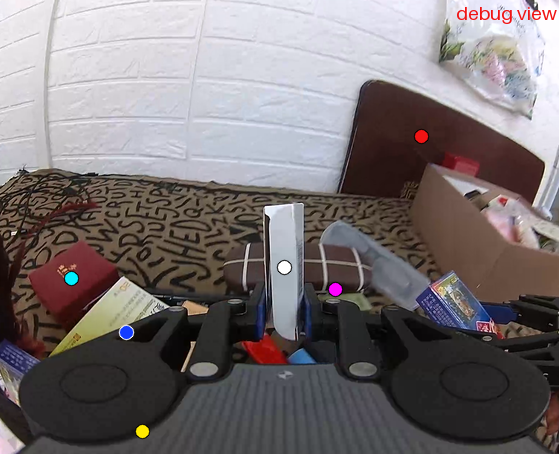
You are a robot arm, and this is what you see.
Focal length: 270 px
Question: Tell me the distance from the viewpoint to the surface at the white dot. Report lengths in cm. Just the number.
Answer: 12.4

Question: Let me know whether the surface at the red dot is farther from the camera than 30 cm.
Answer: yes

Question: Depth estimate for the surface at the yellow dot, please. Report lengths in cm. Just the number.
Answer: 3.6

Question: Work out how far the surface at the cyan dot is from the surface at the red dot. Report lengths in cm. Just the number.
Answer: 66.2

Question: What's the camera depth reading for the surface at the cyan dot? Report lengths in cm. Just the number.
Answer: 18.6

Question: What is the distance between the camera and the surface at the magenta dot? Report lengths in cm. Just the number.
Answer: 26.6

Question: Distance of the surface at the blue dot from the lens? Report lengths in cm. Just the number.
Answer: 7.5

